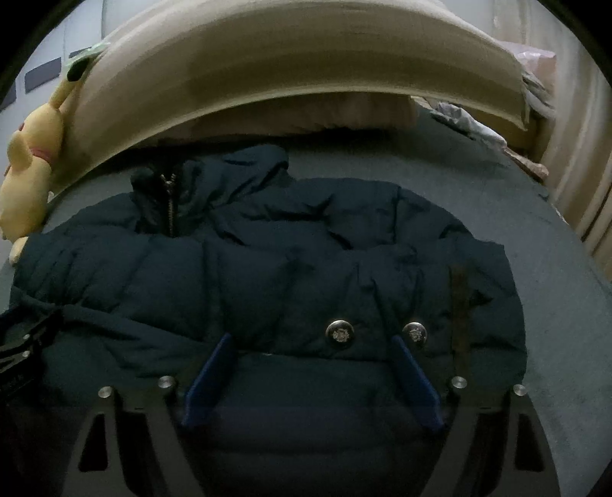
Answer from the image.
How far apart are pixel x=337, y=175 and pixel x=280, y=300 in real space, point to point in centimeters? Round it. Don't use digits.
Twenty-one centimetres
How far apart are pixel x=371, y=207 and pixel x=361, y=83 in real space, point to point in centimeters? Round it. Don't use digits.
Twenty-three centimetres
How far apart are pixel x=134, y=361 and pixel x=200, y=419 in real space, point to point in centimeters? Round it. Don't use digits.
Six centimetres
Nearer to camera: pixel x=371, y=207, or pixel x=134, y=361?
Pixel x=134, y=361
Do you think pixel x=280, y=300 or pixel x=200, y=419 is closer to the camera?
Pixel x=200, y=419
Relative to the camera, is pixel x=176, y=200 nearer than pixel x=361, y=83? (Y/N)
Y
Is pixel x=337, y=175 in excess of 10 centimetres from the lens? (Y/N)
Y
